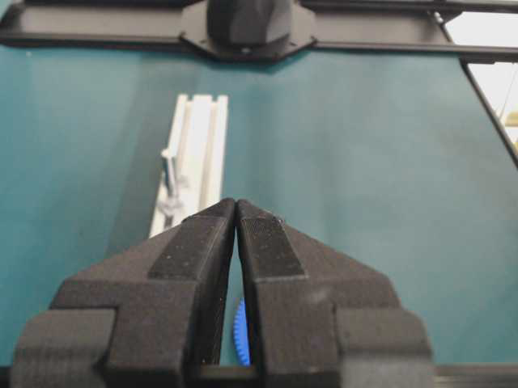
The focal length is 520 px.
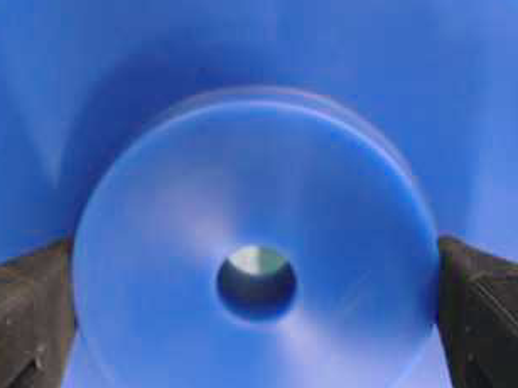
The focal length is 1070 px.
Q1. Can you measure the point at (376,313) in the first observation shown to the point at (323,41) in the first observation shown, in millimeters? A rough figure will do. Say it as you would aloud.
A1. Six hundred forty-one millimetres

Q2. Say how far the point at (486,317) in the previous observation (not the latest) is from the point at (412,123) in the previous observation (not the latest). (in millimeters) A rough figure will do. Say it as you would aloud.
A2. Two hundred fifty-four millimetres

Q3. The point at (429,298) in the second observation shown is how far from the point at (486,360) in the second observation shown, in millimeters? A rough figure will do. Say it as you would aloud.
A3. Twenty-four millimetres

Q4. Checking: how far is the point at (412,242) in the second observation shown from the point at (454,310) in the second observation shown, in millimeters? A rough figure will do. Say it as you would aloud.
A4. Twelve millimetres

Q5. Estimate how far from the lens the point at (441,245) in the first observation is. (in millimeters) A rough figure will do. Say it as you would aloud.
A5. Four hundred forty-eight millimetres

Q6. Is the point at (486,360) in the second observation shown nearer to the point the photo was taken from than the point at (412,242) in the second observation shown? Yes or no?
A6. Yes

